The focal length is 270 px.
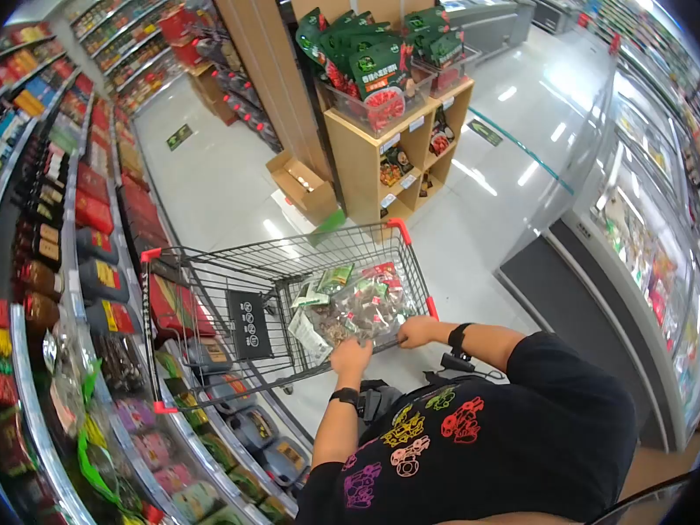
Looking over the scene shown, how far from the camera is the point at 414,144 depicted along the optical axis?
1069 mm

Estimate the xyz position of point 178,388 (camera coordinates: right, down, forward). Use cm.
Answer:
(-65.7, 48.8, 80.0)

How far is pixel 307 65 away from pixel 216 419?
1.260 metres

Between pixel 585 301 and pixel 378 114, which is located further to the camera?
pixel 585 301

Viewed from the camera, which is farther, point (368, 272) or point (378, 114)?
point (368, 272)

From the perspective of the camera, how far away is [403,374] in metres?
1.357

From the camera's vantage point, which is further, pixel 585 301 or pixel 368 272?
pixel 585 301

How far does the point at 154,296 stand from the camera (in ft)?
3.189

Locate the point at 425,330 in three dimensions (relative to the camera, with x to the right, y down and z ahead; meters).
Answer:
(0.164, 0.148, 0.560)

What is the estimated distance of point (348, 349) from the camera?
60.3 cm

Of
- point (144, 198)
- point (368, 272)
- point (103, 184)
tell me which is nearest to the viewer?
point (368, 272)

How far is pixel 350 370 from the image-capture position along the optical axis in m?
0.554

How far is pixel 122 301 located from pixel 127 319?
0.119 m

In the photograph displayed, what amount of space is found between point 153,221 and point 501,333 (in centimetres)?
187.2

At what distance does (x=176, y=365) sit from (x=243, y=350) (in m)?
0.396

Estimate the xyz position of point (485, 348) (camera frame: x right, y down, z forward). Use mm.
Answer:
(238, 150, 414)

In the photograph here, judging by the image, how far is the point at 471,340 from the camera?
450mm

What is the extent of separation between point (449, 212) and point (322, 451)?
1.429 m

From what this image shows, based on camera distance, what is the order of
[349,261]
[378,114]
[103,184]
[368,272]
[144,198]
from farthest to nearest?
[144,198] > [103,184] > [349,261] > [368,272] > [378,114]

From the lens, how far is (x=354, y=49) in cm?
54.4

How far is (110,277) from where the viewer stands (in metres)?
0.778

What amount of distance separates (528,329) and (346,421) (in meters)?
1.333

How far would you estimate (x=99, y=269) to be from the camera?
2.417ft
